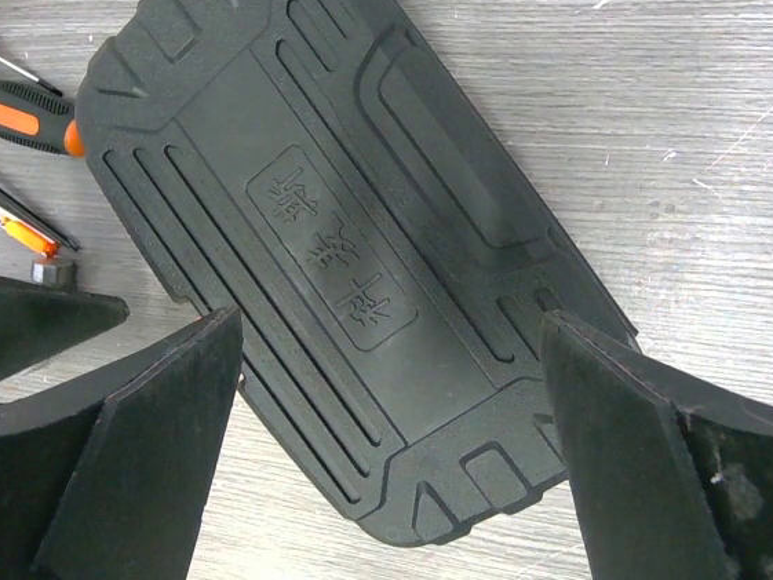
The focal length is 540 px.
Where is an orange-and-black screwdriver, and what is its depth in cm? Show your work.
Pixel: (35, 119)
Edges: (15, 142), (31, 86)
Apparent size = √((31 − 15)² + (142 − 86)²) = 58 px
True size ≈ 3.0 cm
Depth = focal length × true size / apparent size = 540 × 3.0 / 58 = 27.9 cm
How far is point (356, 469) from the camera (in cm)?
21.3
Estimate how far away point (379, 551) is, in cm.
29.4
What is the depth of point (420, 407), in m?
0.203
